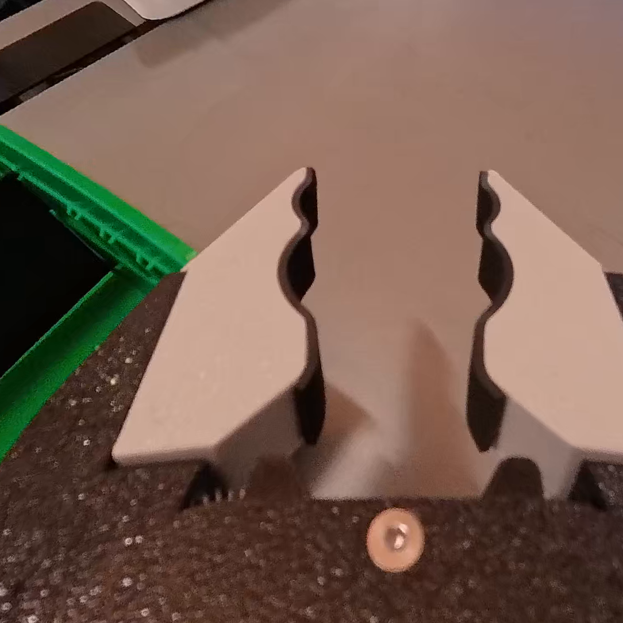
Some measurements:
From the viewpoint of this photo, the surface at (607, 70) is nine inches away.
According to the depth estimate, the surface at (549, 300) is three inches from the camera.
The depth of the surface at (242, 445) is three inches.
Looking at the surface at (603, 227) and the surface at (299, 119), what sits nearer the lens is the surface at (603, 227).
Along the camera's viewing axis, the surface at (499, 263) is four inches out.
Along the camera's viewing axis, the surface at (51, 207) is nine inches out.
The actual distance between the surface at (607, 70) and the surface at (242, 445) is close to twelve inches.
